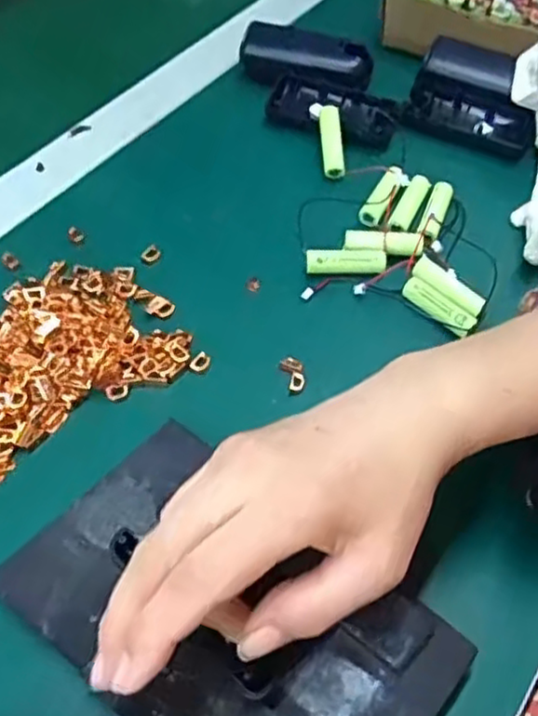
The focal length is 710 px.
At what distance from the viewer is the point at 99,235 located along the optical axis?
477mm

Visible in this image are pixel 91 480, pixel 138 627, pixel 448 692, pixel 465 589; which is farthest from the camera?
pixel 91 480

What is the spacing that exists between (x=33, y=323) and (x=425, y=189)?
10.56 inches

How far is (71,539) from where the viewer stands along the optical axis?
13.38 inches

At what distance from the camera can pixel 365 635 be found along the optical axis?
11.38 inches

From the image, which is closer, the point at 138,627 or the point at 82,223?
the point at 138,627

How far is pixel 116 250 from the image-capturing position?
47.8 cm

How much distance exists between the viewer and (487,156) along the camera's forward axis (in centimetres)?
50.9

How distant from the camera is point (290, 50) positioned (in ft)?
1.785

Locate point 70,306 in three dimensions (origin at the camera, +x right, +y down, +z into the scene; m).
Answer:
(-0.114, -0.028, 0.431)

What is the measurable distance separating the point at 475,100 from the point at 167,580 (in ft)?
1.462

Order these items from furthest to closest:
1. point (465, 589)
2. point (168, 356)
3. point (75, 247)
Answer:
point (75, 247)
point (168, 356)
point (465, 589)

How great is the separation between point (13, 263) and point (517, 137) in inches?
13.99

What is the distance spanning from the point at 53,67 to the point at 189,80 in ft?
5.073

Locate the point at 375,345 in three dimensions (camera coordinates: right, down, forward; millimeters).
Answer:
(65, -6, 418)

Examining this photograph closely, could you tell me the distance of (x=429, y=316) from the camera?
1.395ft

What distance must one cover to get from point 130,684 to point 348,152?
394mm

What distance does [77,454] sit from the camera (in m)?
0.379

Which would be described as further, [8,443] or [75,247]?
[75,247]

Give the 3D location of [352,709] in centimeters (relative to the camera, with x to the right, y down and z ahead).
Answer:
(3.5, 14.6, 28.0)

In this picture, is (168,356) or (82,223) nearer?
(168,356)

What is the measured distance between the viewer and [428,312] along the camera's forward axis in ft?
1.403

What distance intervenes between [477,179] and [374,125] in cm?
8.6
